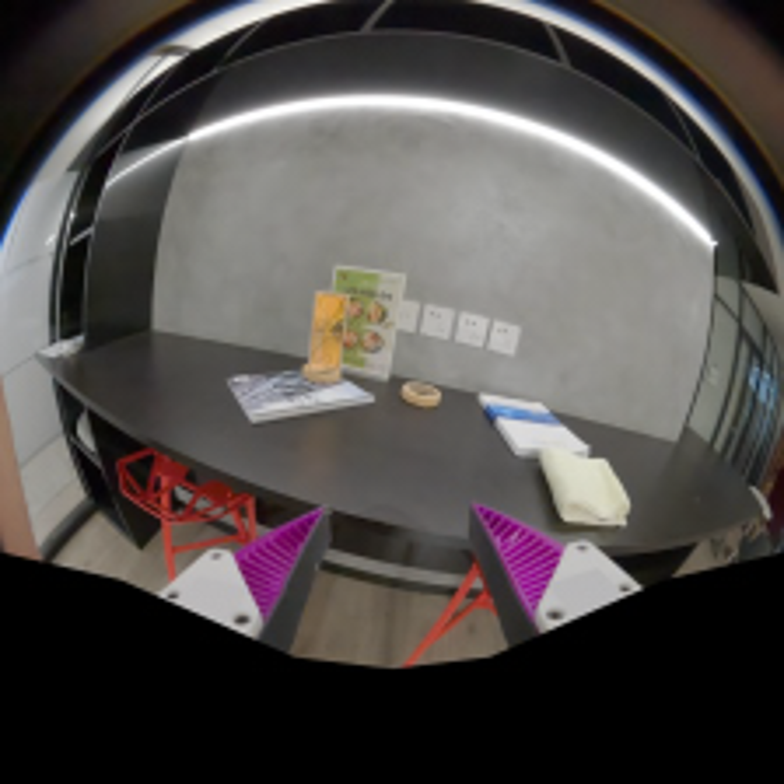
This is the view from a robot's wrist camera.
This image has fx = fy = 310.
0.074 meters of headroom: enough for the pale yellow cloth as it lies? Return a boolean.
true
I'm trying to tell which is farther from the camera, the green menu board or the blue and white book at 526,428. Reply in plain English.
That would be the green menu board.
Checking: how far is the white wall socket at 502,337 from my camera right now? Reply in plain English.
About 0.856 meters.
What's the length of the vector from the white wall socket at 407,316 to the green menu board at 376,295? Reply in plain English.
About 0.116 meters, straight-line.
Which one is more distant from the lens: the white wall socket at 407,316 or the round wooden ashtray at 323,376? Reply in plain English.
That's the white wall socket.
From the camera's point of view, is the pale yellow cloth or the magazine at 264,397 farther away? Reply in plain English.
Looks like the magazine.
